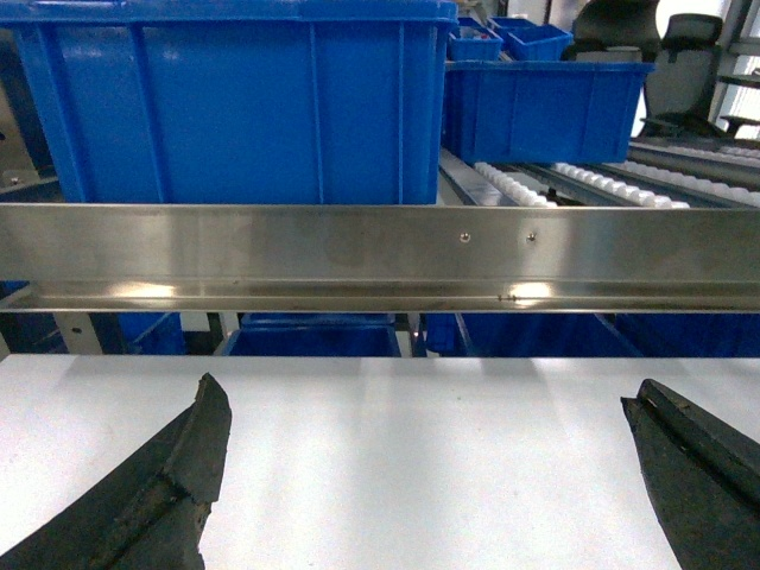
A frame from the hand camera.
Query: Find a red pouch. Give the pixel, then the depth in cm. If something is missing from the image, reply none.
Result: none
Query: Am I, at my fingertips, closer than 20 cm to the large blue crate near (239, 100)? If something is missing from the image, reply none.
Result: No
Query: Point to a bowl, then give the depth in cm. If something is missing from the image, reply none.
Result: none
